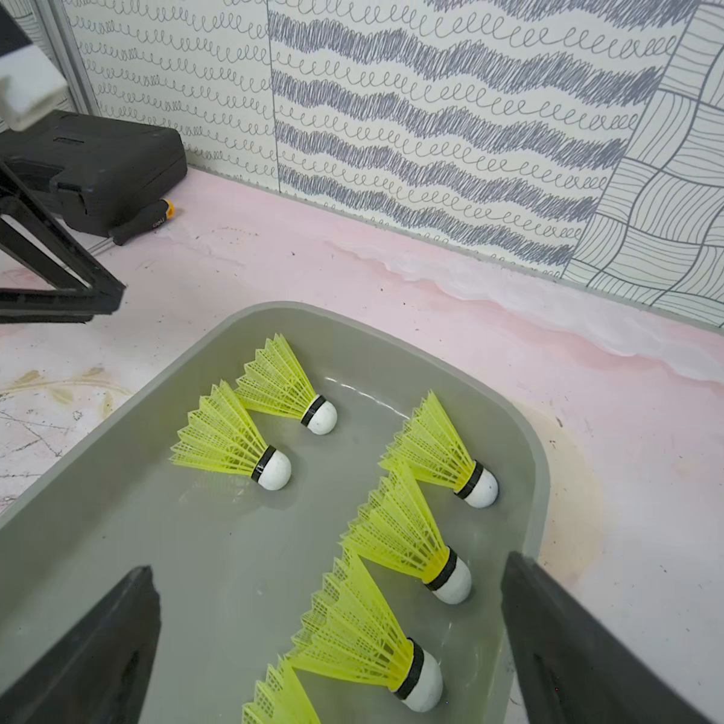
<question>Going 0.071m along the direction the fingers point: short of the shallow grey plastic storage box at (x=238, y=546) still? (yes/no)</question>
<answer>yes</answer>
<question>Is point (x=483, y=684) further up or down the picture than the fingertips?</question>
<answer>down</answer>
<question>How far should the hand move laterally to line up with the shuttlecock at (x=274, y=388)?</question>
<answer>left: 0.043m</answer>
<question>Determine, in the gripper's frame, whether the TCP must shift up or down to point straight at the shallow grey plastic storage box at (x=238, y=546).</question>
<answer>down</answer>
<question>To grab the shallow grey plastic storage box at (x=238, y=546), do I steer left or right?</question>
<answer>left</answer>
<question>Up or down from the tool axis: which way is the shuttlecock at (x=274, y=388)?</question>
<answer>down</answer>
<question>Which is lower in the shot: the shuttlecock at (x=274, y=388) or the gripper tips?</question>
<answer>the gripper tips</answer>
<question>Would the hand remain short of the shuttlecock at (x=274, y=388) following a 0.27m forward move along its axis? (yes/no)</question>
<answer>no</answer>
